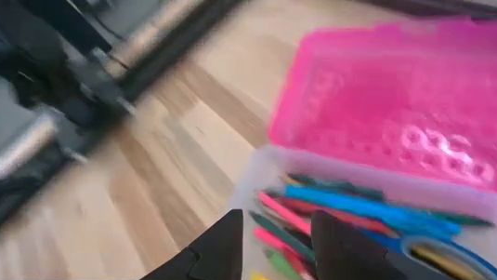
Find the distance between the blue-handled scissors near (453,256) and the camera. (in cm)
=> 19.8 cm.
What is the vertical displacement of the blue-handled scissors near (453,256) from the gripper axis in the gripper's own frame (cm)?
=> 6.8 cm down.
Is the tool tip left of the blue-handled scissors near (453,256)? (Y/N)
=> Y.
